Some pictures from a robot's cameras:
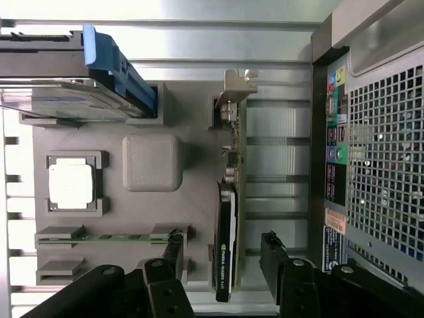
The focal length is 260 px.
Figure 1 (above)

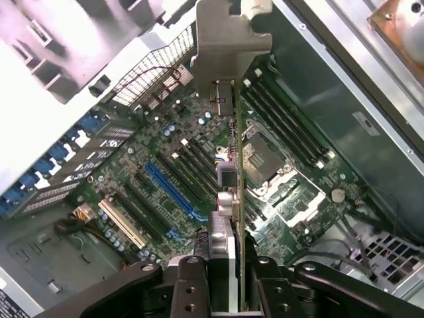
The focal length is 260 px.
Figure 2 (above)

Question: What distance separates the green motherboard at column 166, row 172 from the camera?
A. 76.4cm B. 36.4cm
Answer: B

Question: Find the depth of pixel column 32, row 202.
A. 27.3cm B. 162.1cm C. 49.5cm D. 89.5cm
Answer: A

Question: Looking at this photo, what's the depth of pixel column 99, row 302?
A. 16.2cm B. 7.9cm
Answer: B

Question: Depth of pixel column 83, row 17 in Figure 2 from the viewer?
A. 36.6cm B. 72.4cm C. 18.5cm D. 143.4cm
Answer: A

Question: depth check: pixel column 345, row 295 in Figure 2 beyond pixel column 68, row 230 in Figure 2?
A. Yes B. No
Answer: B

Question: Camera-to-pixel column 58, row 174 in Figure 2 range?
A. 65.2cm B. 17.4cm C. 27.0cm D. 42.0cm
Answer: C

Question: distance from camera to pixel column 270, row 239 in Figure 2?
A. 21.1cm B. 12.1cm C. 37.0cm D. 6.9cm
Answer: C

